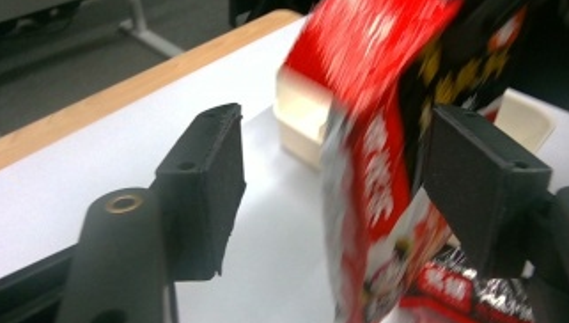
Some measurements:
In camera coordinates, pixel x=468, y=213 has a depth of 8.6 cm.
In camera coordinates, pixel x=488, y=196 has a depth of 7.8 cm.
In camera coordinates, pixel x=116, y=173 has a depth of 39.8 cm.
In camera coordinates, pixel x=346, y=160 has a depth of 13.7 cm.
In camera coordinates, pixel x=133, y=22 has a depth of 181.9 cm.
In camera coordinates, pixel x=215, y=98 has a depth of 48.9 cm.
